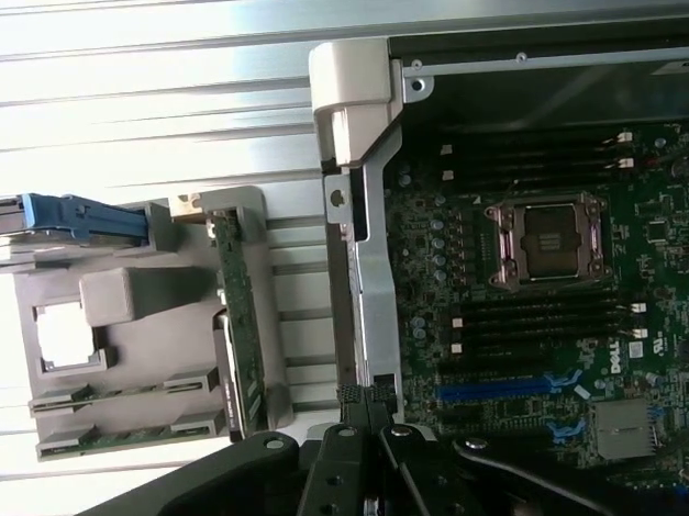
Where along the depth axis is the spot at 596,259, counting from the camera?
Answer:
35.1 cm
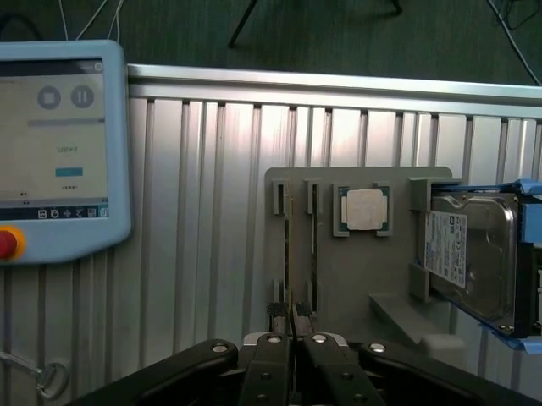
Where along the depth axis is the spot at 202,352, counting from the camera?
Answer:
9.6 cm
